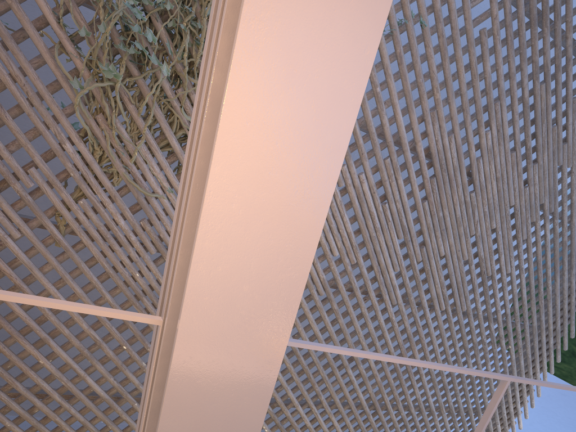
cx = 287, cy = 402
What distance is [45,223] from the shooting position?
1784mm

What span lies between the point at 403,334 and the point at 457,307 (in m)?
0.41

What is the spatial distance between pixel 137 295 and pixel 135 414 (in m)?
2.01

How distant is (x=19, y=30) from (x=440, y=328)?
8.40ft

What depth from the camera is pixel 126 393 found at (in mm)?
2288

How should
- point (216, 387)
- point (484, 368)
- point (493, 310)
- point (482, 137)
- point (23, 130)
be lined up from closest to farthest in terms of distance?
point (216, 387)
point (482, 137)
point (23, 130)
point (493, 310)
point (484, 368)

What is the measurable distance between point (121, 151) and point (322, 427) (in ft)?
6.25

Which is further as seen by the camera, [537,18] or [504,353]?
[504,353]

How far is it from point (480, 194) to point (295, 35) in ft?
8.57

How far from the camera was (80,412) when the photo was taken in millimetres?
2296

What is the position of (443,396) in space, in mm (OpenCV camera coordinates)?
(1194, -40, 3553)

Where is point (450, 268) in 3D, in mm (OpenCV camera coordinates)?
(1002, -825, 2849)

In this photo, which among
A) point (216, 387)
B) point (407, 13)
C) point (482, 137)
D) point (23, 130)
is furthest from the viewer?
point (23, 130)

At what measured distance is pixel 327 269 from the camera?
8.30 feet

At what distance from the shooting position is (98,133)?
1721 millimetres

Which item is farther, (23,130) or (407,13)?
(23,130)

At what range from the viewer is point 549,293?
3.42 m

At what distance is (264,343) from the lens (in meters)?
0.62

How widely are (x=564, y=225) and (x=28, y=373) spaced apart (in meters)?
3.37

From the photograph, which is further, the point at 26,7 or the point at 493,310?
the point at 493,310

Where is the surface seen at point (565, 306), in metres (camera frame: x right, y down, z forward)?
(2.15, -0.74, 3.59)

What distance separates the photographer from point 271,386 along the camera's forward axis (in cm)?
65

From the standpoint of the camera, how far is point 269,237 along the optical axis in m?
0.55
